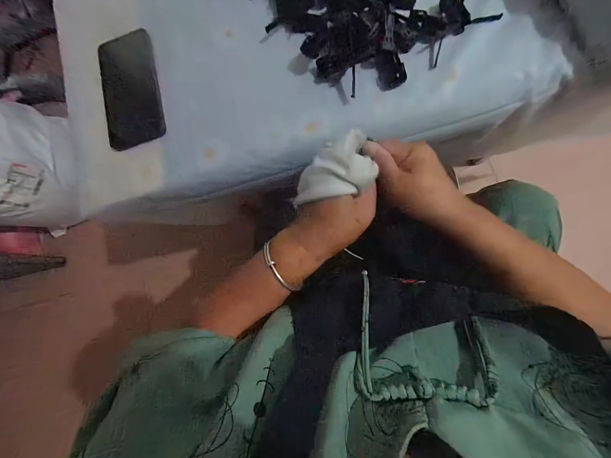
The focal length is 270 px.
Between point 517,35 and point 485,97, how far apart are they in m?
0.072

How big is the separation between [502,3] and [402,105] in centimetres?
16.5

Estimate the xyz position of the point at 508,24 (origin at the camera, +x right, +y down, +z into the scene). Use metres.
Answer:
(0.232, -0.233, 0.307)

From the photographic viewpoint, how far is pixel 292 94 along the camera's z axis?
344 millimetres

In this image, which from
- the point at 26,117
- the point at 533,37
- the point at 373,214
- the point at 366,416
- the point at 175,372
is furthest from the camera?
the point at 26,117

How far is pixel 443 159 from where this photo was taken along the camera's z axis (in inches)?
13.46

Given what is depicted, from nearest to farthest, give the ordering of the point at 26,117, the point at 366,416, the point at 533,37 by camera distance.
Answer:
the point at 366,416
the point at 533,37
the point at 26,117

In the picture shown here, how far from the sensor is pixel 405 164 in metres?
0.254

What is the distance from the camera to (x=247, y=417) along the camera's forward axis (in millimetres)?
169

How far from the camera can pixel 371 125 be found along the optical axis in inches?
12.76

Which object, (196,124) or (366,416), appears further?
(196,124)

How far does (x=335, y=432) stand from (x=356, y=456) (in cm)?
1.5

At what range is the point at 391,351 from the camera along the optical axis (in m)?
0.208

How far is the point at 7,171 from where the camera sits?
68.7 cm

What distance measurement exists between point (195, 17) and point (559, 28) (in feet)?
1.454

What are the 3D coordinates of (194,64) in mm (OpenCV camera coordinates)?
(-149, -220, 360)

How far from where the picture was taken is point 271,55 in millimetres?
355

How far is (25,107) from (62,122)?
0.264 feet

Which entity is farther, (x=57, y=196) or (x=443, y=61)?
(x=57, y=196)

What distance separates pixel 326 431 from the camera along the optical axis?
16.3cm

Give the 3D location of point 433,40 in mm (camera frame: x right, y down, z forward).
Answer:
(152, -223, 320)

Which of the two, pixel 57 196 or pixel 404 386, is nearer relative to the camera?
pixel 404 386

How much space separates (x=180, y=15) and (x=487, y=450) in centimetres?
54.4
